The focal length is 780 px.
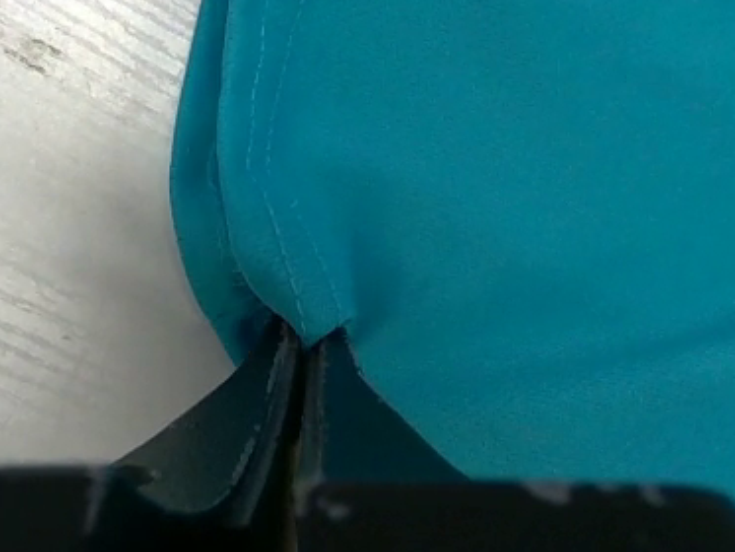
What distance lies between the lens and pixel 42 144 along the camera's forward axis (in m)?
0.140

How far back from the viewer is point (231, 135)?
0.478 ft

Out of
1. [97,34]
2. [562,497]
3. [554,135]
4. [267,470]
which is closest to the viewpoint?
[562,497]

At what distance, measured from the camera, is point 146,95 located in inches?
5.64

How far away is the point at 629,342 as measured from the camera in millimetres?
175

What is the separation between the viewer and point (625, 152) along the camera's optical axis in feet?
0.552

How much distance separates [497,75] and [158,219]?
0.244ft

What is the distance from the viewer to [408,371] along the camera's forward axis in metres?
0.164

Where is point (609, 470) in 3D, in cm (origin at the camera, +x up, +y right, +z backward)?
(-4.4, 5.5, -18.0)

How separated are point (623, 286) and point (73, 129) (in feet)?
0.391

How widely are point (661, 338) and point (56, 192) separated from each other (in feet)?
0.433

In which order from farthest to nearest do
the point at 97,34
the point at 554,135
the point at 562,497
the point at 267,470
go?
the point at 554,135
the point at 97,34
the point at 267,470
the point at 562,497

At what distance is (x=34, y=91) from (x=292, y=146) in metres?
0.049

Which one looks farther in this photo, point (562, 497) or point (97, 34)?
point (97, 34)

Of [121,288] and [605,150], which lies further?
[605,150]

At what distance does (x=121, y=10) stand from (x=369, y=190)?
5.8 cm

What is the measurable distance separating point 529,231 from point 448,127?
0.093 feet

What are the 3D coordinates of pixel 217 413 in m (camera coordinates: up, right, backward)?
(-0.016, -0.018, -0.092)

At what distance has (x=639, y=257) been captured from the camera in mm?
173

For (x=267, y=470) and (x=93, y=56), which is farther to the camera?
(x=93, y=56)

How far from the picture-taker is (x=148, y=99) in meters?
0.143

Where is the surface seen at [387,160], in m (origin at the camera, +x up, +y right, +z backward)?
(0.023, 0.004, -0.156)

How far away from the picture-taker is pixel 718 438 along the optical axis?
0.185m
